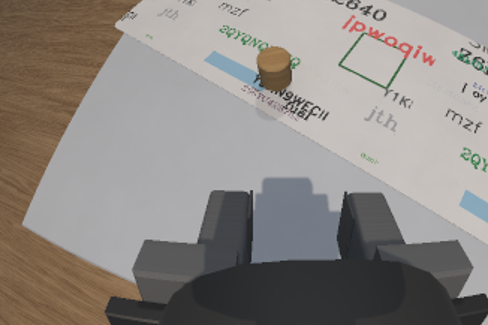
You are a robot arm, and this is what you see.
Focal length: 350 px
**teleop check: sideways distance from claw to the point at (x=148, y=193), in inches?**
Just about 4.9 in to the left.

**4 in forward along the gripper axis — would that still leave it short of the cylinder at (x=274, y=68)? Yes or no?**
yes

**From the tips of the fingers, how far forward along the approach axis is the point at (x=148, y=193), in inches?**
Looks like 6.4 in.

